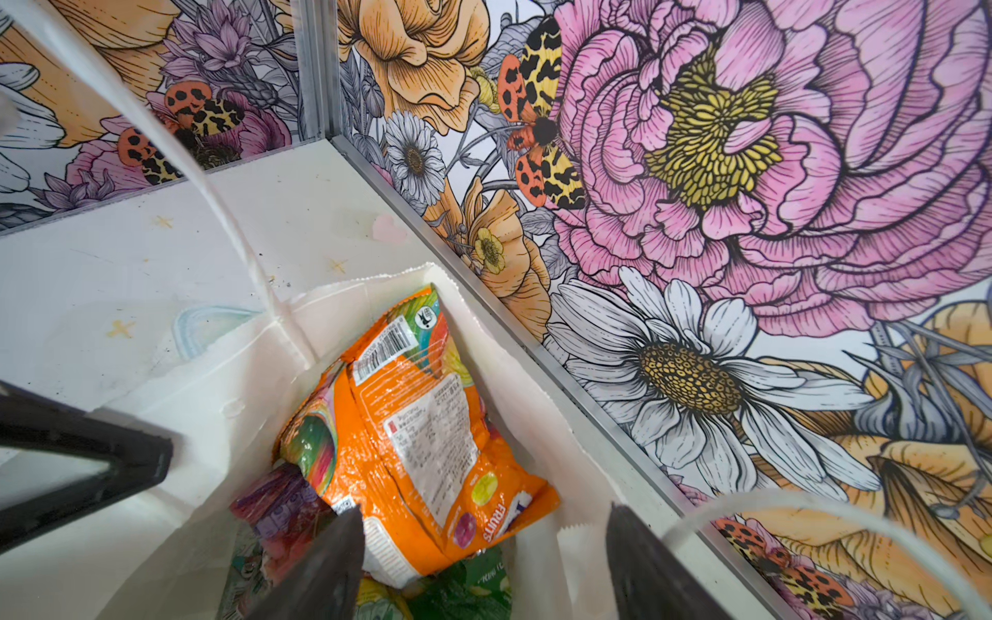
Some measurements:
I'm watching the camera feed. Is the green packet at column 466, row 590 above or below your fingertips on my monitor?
Below
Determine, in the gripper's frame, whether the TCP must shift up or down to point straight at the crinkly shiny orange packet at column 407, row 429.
Down
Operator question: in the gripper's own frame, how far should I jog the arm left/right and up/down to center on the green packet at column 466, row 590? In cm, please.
1.0 cm to the left, then 13.2 cm down
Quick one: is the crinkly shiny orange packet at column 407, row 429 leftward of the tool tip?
Yes
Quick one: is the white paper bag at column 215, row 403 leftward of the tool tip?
Yes
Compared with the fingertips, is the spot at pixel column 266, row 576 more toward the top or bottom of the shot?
Bottom
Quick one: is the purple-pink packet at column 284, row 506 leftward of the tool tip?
Yes
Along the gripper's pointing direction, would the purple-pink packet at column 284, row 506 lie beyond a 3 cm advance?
Yes
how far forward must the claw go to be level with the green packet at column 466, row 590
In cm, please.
5.6 cm
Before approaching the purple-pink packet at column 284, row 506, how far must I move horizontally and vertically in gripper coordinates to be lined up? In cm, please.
10.6 cm to the left, then 7.5 cm down
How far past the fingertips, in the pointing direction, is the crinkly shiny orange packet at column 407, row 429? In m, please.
0.065 m
